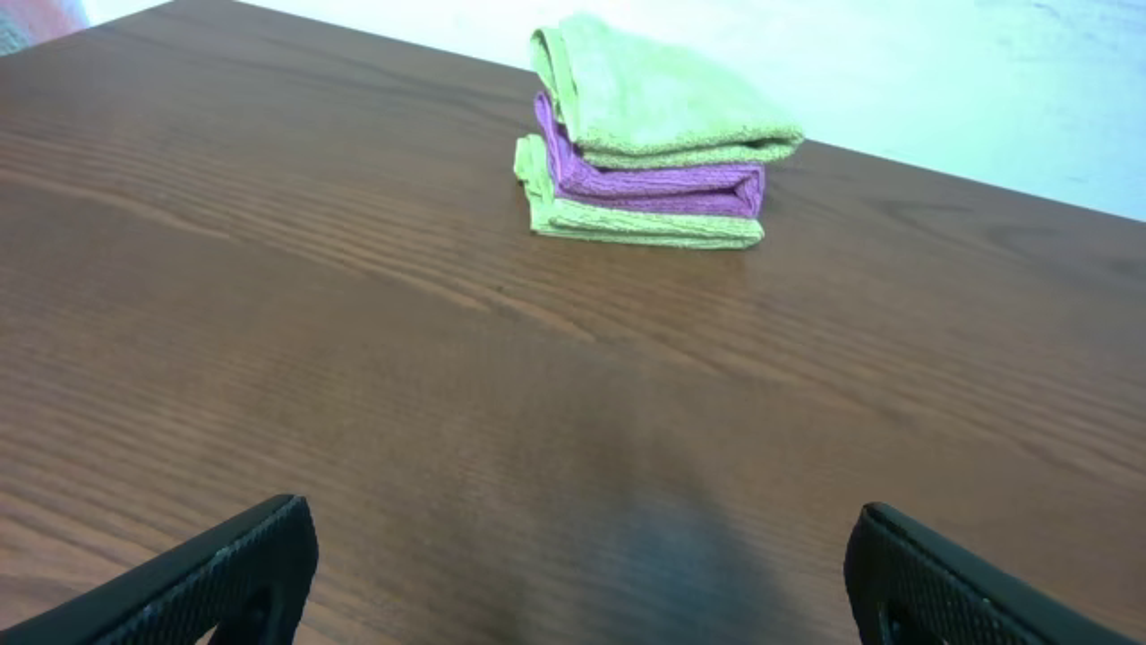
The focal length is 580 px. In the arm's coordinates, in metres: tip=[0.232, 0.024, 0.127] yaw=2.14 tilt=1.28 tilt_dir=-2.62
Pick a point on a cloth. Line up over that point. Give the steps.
Cloth: at (654, 99)
Spot straight below the gripper: below the picture
Gap right in the picture ≈ 0.058 m
Gap up in the picture ≈ 0.318 m
Picture right, in the arm's axes = (cos(yaw), sin(yaw)) = (cos(2.14), sin(2.14)) = (-0.539, 0.842)
Picture up, in the arm's axes = (-sin(yaw), cos(yaw)) = (-0.842, -0.539)
Move = gap right * picture right + gap up * picture up = 0.058 * (-0.539, 0.842) + 0.318 * (-0.842, -0.539) = (-0.299, -0.123) m
Target = tip + move = (0.232, 0.024) + (-0.299, -0.123) = (-0.067, -0.099) m
Length of the move = sqrt((-0.299)^2 + (-0.123)^2) = 0.323 m
Lined up before moving (within 0.02 m)? 0.323 >= 0.02, so no
